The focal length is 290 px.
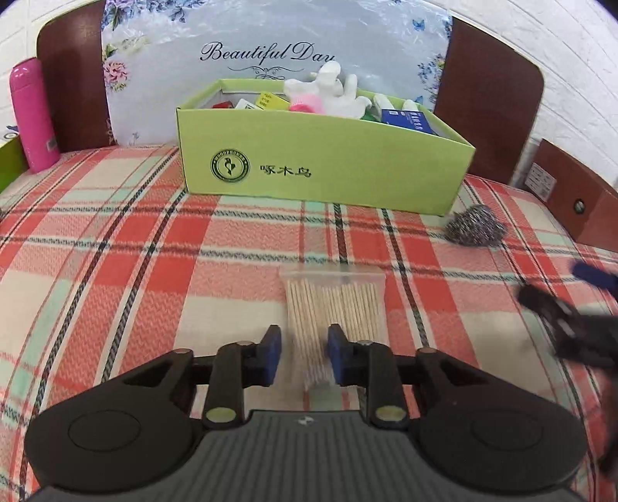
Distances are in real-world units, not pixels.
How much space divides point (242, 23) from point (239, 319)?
345mm

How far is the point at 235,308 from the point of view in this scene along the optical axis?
0.18m

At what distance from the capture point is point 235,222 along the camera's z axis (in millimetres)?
241

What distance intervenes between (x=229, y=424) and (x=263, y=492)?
22mm

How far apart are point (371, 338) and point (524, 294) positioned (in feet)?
0.39

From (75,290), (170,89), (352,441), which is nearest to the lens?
(352,441)

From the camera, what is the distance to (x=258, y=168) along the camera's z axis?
0.25 metres

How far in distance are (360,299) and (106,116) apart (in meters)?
0.44

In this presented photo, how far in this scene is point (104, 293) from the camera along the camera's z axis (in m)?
0.17

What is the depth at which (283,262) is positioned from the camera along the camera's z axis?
0.22 m

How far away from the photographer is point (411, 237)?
0.26m

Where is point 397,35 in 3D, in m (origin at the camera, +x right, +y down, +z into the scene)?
(0.121, -0.294, 0.273)

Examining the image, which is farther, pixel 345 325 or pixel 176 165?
pixel 176 165

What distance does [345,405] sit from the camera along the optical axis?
14.4 centimetres

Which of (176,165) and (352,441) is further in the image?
(176,165)

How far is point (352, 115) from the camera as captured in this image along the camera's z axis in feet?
0.90

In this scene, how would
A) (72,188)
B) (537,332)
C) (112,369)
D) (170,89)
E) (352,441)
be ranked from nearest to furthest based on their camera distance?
1. (352,441)
2. (112,369)
3. (537,332)
4. (72,188)
5. (170,89)

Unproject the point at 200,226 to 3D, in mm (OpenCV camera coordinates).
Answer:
(-89, -30, 233)

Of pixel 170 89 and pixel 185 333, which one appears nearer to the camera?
pixel 185 333

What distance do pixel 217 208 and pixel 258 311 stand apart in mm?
117

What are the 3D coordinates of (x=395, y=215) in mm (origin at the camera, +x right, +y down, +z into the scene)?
(92, -47, 279)

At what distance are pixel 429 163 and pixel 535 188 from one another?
1.192 feet

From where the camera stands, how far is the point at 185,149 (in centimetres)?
22.8
